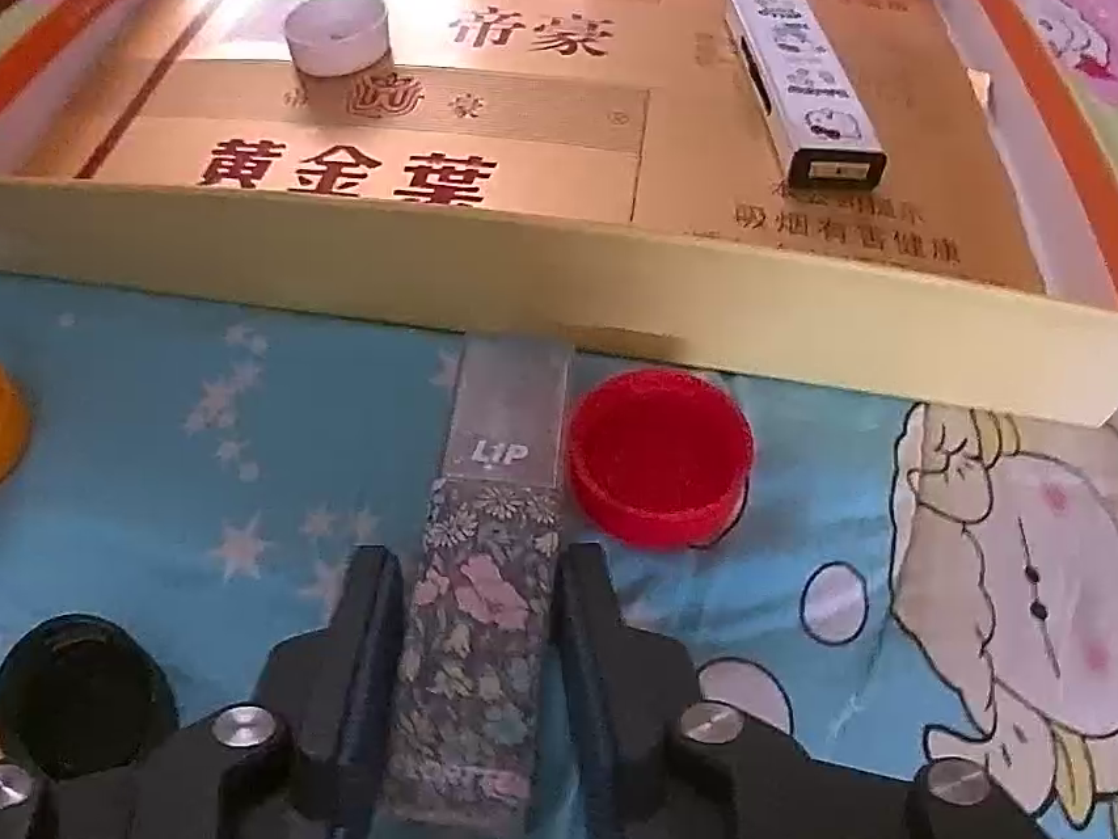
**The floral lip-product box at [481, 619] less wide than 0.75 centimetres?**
no

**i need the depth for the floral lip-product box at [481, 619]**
The depth is 10.6 centimetres.

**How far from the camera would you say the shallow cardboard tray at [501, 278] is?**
The shallow cardboard tray at [501, 278] sits about 14.5 centimetres away.

